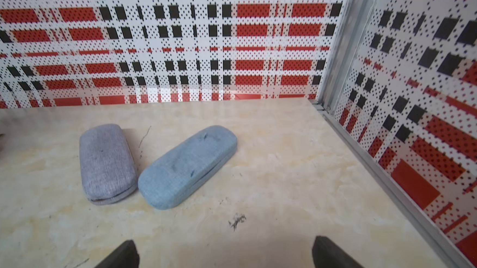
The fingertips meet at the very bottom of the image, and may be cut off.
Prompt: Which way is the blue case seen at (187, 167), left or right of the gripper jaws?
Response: left

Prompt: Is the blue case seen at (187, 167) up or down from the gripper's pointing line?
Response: down

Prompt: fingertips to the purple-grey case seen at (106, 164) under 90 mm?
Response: no

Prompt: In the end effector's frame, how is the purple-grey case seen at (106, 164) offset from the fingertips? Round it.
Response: 0.16 m left / 0.04 m down / 0.14 m forward

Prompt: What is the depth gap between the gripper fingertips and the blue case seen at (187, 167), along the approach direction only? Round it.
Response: 0.14 m

